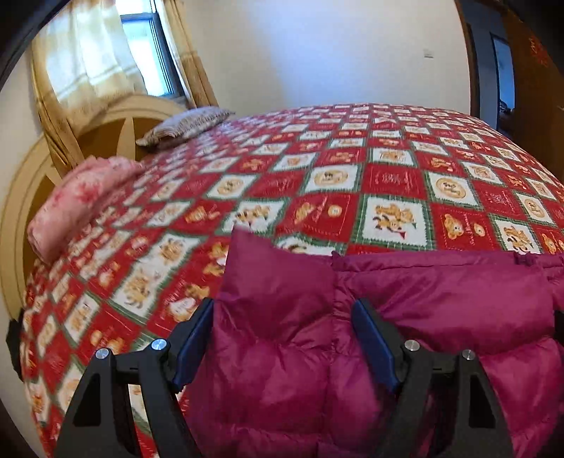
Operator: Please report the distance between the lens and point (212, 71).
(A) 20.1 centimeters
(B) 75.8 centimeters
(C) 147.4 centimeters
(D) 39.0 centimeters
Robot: C
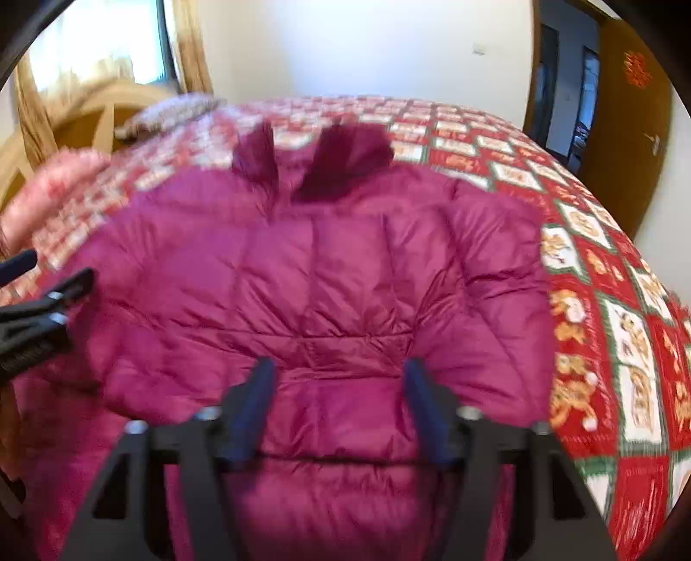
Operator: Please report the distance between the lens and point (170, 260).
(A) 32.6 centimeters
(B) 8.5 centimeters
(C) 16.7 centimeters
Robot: C
